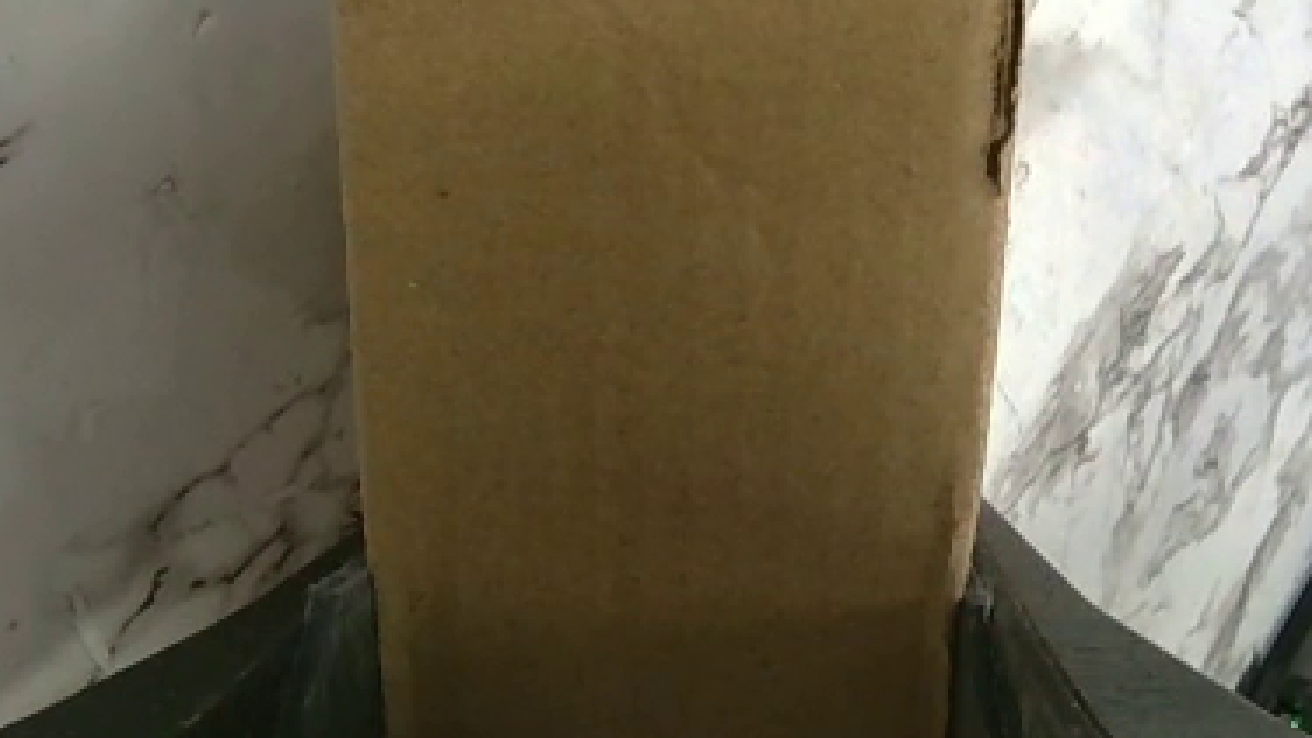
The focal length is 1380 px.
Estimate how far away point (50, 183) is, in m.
0.135
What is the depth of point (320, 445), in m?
0.167
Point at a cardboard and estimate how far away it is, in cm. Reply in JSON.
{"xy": [680, 99], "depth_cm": 9.8}
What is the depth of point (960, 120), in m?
0.097
